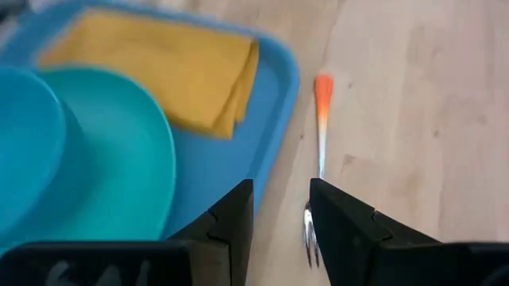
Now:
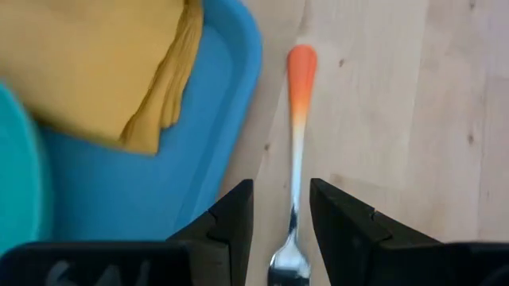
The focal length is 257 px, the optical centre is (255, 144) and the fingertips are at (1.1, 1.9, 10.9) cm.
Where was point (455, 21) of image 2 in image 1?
[425, 60]
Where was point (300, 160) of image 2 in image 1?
[324, 146]
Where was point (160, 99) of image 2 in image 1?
[234, 104]
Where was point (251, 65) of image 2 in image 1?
[293, 86]
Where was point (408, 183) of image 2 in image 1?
[395, 159]
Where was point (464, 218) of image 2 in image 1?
[432, 183]
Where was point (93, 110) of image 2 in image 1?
[195, 110]
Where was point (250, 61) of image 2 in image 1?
[291, 82]
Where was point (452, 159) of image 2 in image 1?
[423, 146]
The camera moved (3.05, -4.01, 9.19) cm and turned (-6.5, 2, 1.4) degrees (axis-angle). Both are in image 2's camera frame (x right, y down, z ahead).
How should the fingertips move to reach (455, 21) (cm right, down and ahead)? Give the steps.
Match in image 1: (425, 60)
Lens distortion: small
Without the rotation = (425, 60) rotated by (6.5, -2, -1.4) degrees = (417, 24)
Parallax in x = 417 - 455 = -38 px
Pixels from centre = 417 - 255 = 162 px
Depth = (focal length * move right - pixels from centre * move ahead) / parallax = (257 * 3.05 - 162 * 9.19) / (-38) = (783.85 - 1488.78) / (-38) = -704.93 / (-38) = 18.6 cm
Right of the camera: about 14.6 cm
Down from the camera: about -9.0 cm
From the fingertips = (right, down, depth) - fingertips = (14.6, -9.0, 18.6) - (1.1, 1.9, 10.9) = (13.5, -10.9, 7.7) cm
Between the fingers? no
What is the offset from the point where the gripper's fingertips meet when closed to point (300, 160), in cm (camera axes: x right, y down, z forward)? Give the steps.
Match in image 1: (324, 146)
Lens distortion: small
Without the rotation = (324, 146) rotated by (6.5, -2, -1.4) degrees = (315, 115)
Parallax in y = 115 - 160 = -45 px
Pixels from centre = 115 - 144 = -29 px
Depth = (focal length * move down - pixels from centre * move ahead) / parallax = (257 * (-4.01) - (-29) * 9.19) / (-45) = (-1030.57 - (-266.51)) / (-45) = -764.06 / (-45) = 17.0 cm
Right of the camera = (x - centre x) * depth / focal length = (300 - 255) * 17.0 / 257 = 3.0 cm
Down from the camera = (y - centre y) * depth / focal length = (160 - 144) * 17.0 / 257 = 1.1 cm
From the fingertips = (right, down, depth) - fingertips = (3.0, 1.1, 17.0) - (1.1, 1.9, 10.9) = (1.9, -0.8, 6.1) cm
Between the fingers? no
